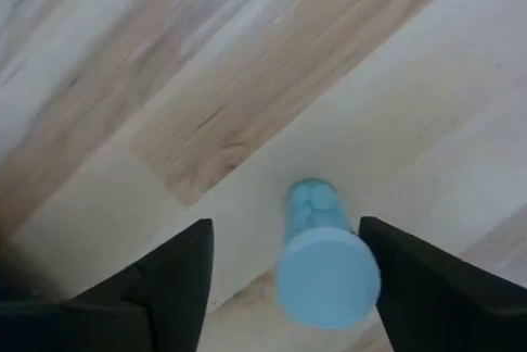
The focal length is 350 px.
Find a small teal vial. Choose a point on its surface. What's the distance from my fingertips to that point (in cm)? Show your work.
Where the fingertips would meet: at (286, 234), depth ≈ 11.0 cm
Small teal vial: at (324, 259), depth ≈ 8.9 cm
Ahead = object depth − fingertip depth = 8.9 − 11.0 = -2.1 cm
Right of the fingertips ≈ 0.8 cm
Down from the fingertips ≈ 0.3 cm
Total distance = √(ahead² + right² + down²) = √((-2.1)² + 0.8² + 0.3²) = 2.3 cm
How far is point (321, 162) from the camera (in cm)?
14.4
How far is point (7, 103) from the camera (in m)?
0.145
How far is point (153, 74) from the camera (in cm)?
13.9
